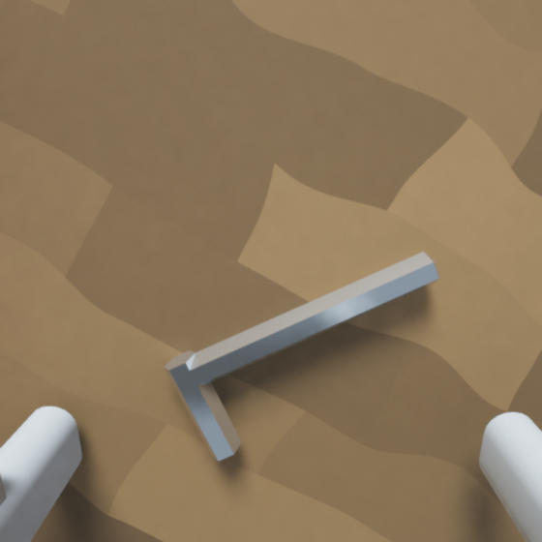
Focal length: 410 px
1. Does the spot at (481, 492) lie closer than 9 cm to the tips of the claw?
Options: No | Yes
Yes
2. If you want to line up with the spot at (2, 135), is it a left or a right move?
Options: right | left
left
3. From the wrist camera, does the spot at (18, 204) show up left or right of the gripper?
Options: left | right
left
